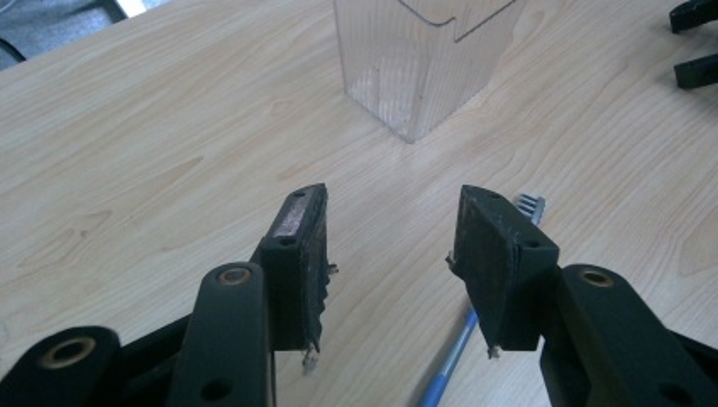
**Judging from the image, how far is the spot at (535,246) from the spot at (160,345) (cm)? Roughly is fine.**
roughly 8 centimeters

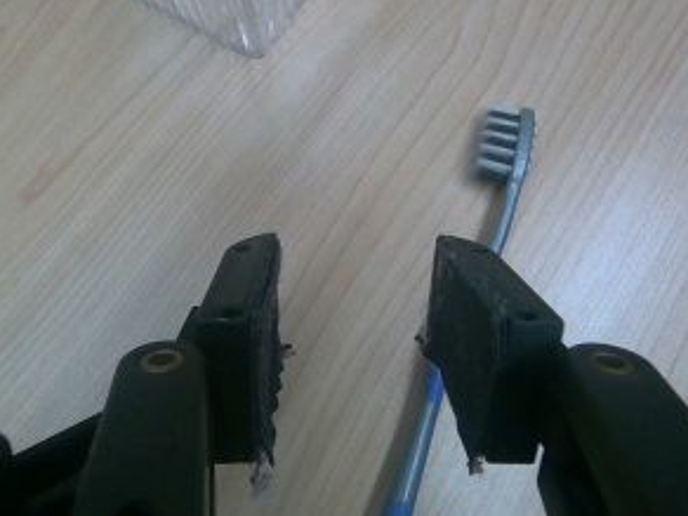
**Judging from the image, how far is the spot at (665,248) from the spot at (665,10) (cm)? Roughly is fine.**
roughly 9 centimeters

